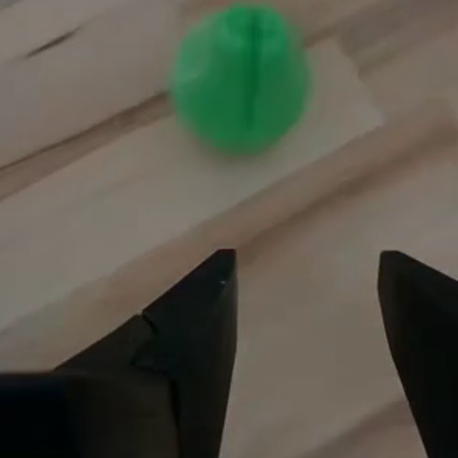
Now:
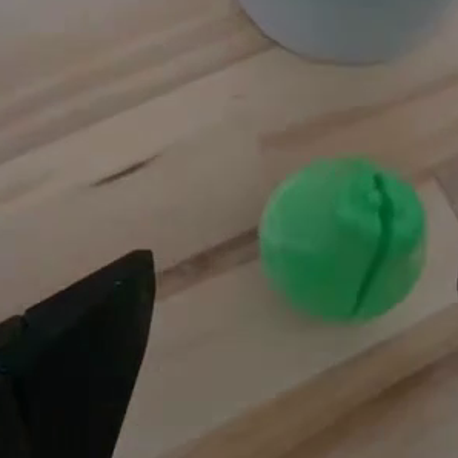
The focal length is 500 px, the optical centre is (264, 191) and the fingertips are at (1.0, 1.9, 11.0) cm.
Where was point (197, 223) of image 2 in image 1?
[122, 84]
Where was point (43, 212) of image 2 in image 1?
out of view
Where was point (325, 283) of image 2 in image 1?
[218, 107]
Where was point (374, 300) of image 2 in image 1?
[264, 117]
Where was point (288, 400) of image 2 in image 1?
[204, 228]
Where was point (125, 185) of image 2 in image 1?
[54, 55]
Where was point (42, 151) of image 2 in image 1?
out of view
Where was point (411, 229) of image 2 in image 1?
[280, 45]
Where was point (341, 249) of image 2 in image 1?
[223, 69]
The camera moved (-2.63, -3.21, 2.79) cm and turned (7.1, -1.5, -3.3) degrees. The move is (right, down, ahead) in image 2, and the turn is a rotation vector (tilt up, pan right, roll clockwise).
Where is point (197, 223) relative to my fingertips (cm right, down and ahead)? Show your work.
In image 1: (122, 84)
Lens distortion: small
With the camera's turn undone = (122, 84) rotated by (-7.1, 1.5, 3.3) degrees = (143, 141)
Disparity in y = 141 - 223 = -82 px
Pixels from centre = 141 - 191 = -50 px
Depth = (focal length * move down - pixels from centre * move ahead) / disparity = (500 * (-3.21) - (-50) * 2.79) / (-82) = (-1605 - (-139.5)) / (-82) = -1465.5 / (-82) = 17.9 cm
Right of the camera = (x - centre x) * depth / focal length = (197 - 264) * 17.9 / 500 = -2.4 cm
Down from the camera = (y - centre y) * depth / focal length = (223 - 191) * 17.9 / 500 = 1.1 cm
From the fingertips = (right, down, depth) - fingertips = (-2.4, 1.1, 17.9) - (1.0, 1.9, 11.0) = (-3.4, -0.8, 6.9) cm
Between the fingers? no
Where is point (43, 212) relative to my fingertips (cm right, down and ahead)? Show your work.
In image 1: out of view, so can't triangulate
Depth by eye ≈ 17.6 cm
Right of the camera = (x - centre x) * depth / focal length = (43 - 264) * 17.6 / 500 = -7.8 cm
Down from the camera = (y - centre y) * depth / focal length = (212 - 191) * 17.6 / 500 = 0.7 cm
From the fingertips = (right, down, depth) - fingertips = (-7.8, 0.7, 17.6) - (1.0, 1.9, 11.0) = (-8.8, -1.2, 6.6) cm
Between the fingers? no
